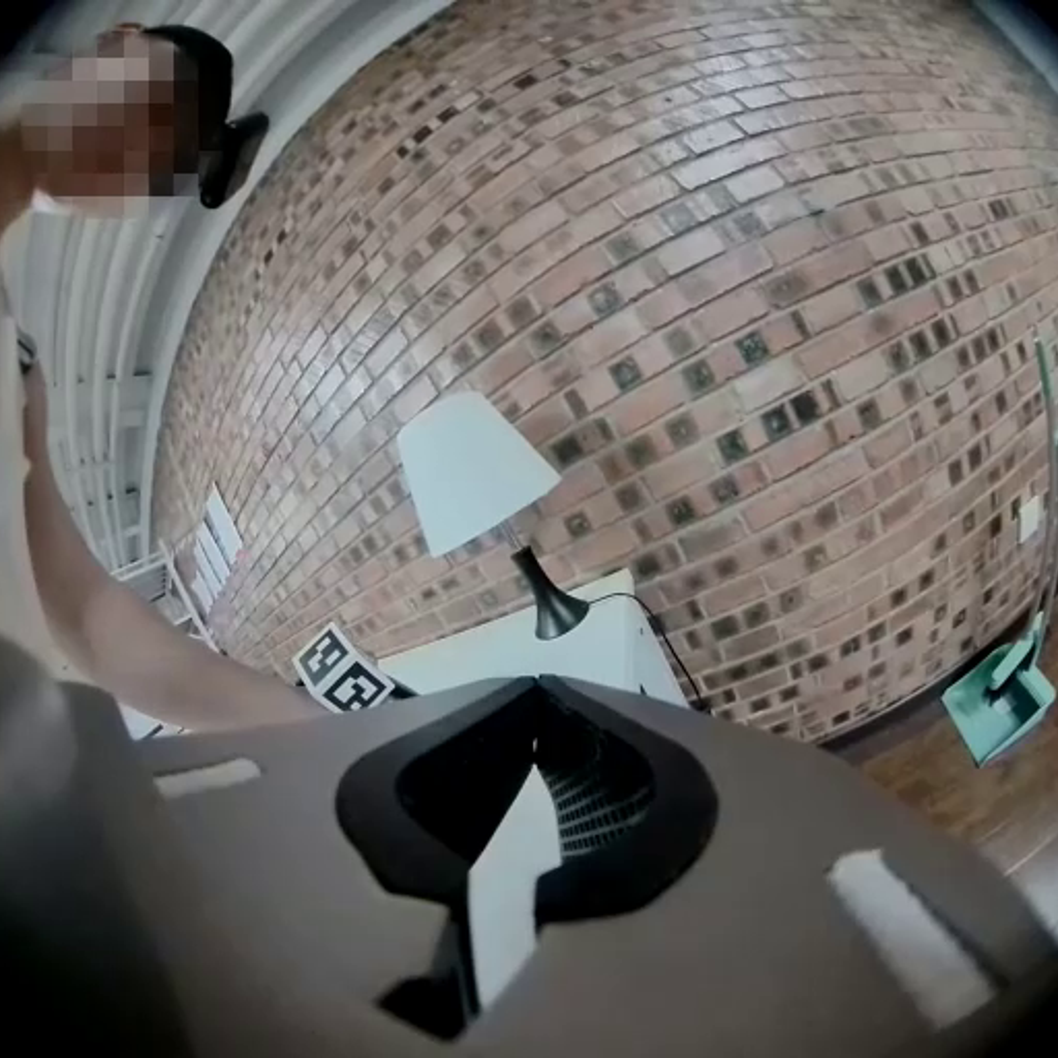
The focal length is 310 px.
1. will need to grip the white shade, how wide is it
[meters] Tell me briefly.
The white shade has a width of 0.158 metres.
